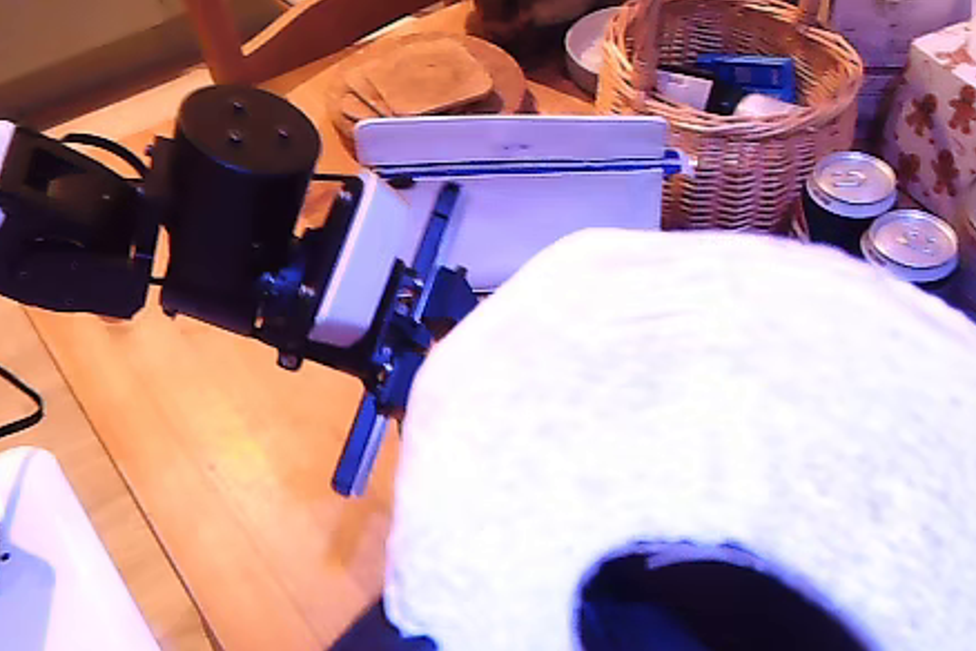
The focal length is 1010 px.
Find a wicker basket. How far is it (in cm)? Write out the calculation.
Location: (754, 161)
Edges: (606, 37), (848, 42)
Apparent size = √((848 - 606)² + (42 - 37)²) = 242 px
True size ≈ 19.0 cm
Depth = focal length · true size / apparent size = 1010 · 19.0 / 242 = 79.3 cm
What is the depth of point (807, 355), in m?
0.094
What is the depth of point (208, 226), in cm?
44.4
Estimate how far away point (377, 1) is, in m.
1.072
